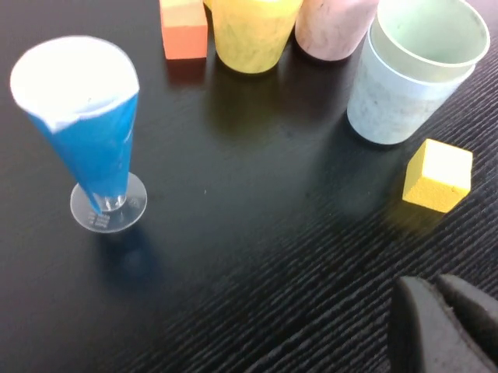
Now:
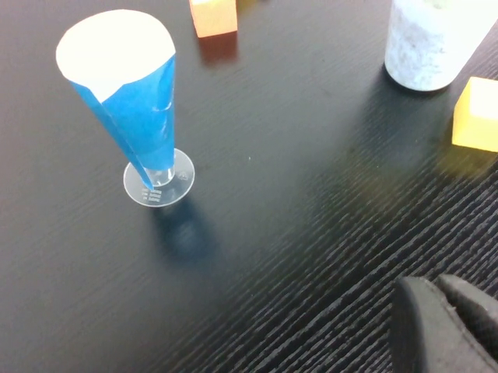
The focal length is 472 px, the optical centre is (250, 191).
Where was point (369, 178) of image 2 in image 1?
[320, 225]
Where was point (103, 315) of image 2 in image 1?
[32, 345]
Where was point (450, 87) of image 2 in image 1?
[405, 143]
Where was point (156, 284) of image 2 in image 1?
[93, 316]
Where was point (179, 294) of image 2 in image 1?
[116, 329]
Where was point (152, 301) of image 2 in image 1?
[87, 335]
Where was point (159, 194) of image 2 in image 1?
[106, 219]
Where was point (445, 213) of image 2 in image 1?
[389, 268]
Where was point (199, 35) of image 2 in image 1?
[168, 57]
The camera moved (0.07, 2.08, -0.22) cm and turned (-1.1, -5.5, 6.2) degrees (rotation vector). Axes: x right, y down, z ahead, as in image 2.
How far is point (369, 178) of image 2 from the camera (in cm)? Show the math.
Match in image 1: (320, 225)
Lens distortion: small
Corrected for the turn = (320, 225) rotated by (1.1, 5.5, -6.2) degrees = (370, 206)
Disparity in y = 206 - 178 = 28 px
Pixels from centre = 206 - 191 = 15 px
Depth = (focal length × move down - pixels from centre × move ahead) / disparity = (472 × 2.08 - 15 × (-0.22)) / 28 = (981.76 - (-3.3)) / 28 = 985.06 / 28 = 35.2 cm
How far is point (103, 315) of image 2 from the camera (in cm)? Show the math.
Match in image 1: (32, 345)
Lens distortion: small
Corrected for the turn = (32, 345) rotated by (1.1, 5.5, -6.2) degrees = (102, 349)
Disparity in y = 349 - 315 = 34 px
Pixels from centre = 349 - 191 = 158 px
Depth = (focal length × move down - pixels from centre × move ahead) / disparity = (472 × 2.08 - 158 × (-0.22)) / 34 = (981.76 - (-34.76)) / 34 = 1016.52 / 34 = 29.9 cm
